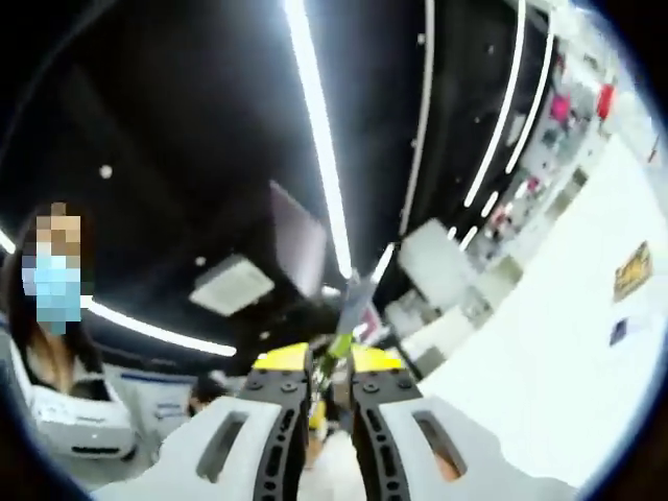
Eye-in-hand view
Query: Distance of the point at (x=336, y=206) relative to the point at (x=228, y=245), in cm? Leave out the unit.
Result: 145.5
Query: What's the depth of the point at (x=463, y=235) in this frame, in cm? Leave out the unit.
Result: 504.4
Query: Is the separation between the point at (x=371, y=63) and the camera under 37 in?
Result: No.
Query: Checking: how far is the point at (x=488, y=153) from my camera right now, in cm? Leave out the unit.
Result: 373.8
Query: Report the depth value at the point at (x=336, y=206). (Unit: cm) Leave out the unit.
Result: 278.4
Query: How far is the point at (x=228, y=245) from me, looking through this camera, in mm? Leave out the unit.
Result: 2539
